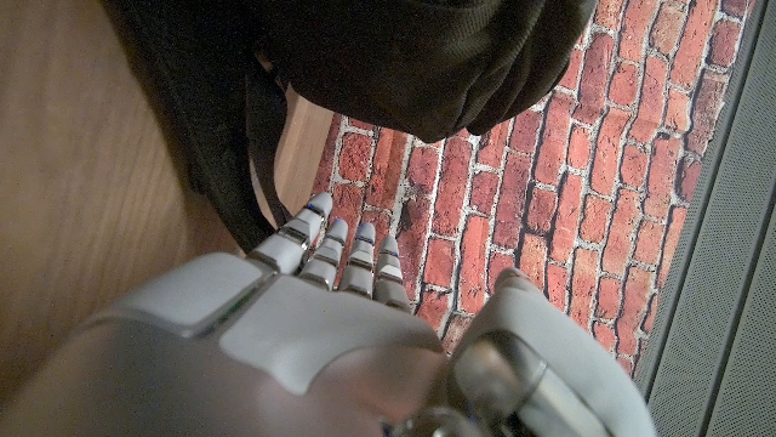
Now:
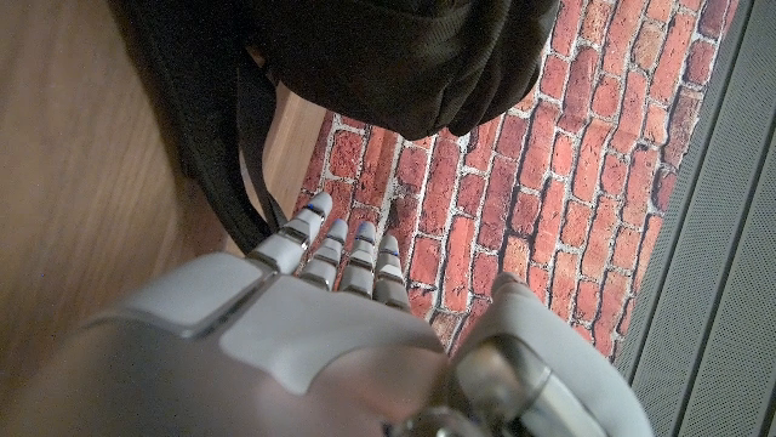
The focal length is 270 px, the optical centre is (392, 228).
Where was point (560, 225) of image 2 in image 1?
[579, 220]
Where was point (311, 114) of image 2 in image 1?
[318, 118]
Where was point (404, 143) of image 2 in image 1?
[414, 143]
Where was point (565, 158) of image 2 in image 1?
[582, 150]
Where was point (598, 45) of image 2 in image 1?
[614, 31]
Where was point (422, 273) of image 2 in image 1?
[437, 276]
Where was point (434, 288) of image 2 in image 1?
[450, 290]
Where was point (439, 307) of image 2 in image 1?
[455, 310]
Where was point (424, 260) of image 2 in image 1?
[439, 262]
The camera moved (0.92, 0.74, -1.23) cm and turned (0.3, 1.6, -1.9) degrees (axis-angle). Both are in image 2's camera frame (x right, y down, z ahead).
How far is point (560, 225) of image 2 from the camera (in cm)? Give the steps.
Match in image 1: (579, 220)
Lens distortion: small
Corrected for the turn = (579, 220) rotated by (-0.3, -1.6, 1.9) degrees = (568, 228)
Shift in x = 568 − 560 = 8 px, too small to triangulate
Depth ≈ 61.8 cm
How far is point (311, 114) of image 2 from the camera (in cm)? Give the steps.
Match in image 1: (318, 118)
Lens distortion: small, but non-square pixels can throw off triangulation
Depth ≈ 42.3 cm
